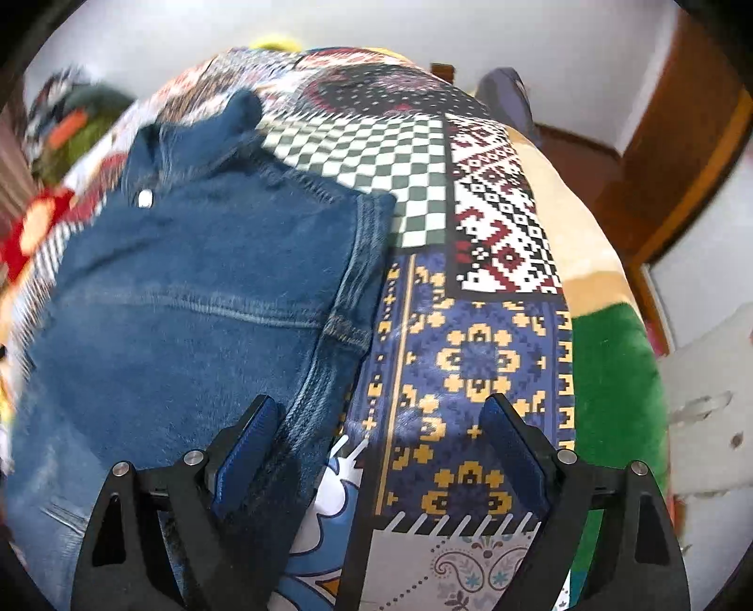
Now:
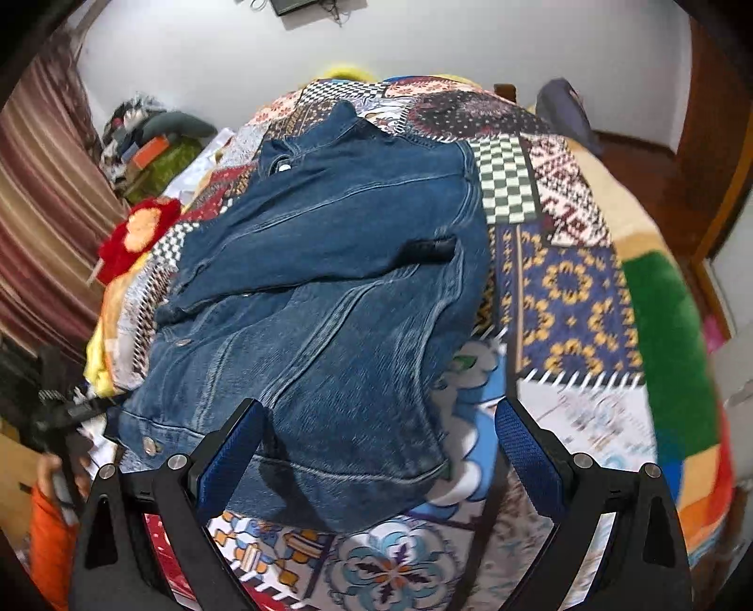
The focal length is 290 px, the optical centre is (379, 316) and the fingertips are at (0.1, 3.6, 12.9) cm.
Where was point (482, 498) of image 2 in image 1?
out of view
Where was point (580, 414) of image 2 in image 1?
[463, 584]
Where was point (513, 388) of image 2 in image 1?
[364, 545]
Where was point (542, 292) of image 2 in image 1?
[434, 379]
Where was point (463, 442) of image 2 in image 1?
out of view
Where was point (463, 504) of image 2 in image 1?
out of view
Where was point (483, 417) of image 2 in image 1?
[310, 593]
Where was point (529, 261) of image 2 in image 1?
[421, 320]
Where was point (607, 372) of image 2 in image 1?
[517, 513]
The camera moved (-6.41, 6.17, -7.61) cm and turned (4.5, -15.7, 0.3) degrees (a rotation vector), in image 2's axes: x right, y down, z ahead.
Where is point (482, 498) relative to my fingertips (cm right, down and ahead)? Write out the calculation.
In image 1: out of view, so can't triangulate
Estimated depth ≈ 11.2 cm
Right of the camera ≈ 4.9 cm
Down from the camera ≈ 8.8 cm
From the fingertips = (right, down, depth) - fingertips = (4.9, 8.8, 11.2) - (0.1, 3.6, 12.9) = (4.8, 5.2, -1.7) cm
Between the fingers? no
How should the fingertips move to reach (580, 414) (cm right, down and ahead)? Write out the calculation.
In image 1: (463, 584)
Lens distortion: too large to triangulate
Estimated depth ≈ 13.5 cm
Right of the camera ≈ 12.1 cm
Down from the camera ≈ 5.9 cm
From the fingertips = (right, down, depth) - fingertips = (12.1, 5.9, 13.5) - (0.1, 3.6, 12.9) = (12.0, 2.3, 0.6) cm
Between the fingers? no
